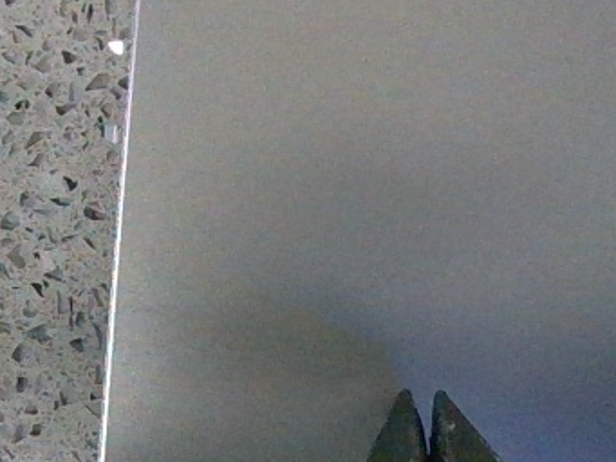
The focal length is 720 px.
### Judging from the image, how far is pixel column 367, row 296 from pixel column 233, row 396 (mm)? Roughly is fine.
24 millimeters

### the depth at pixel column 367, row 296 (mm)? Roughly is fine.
104 millimeters

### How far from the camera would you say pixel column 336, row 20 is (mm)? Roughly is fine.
108 millimeters

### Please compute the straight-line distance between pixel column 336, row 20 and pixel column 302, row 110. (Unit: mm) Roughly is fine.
15 millimeters

